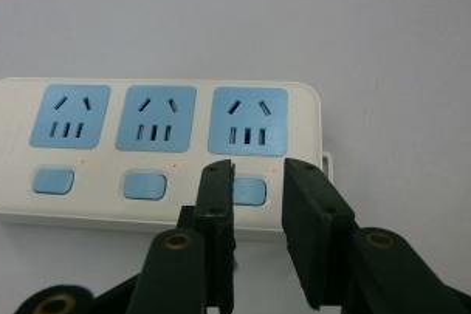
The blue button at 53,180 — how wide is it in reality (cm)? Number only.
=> 1.1
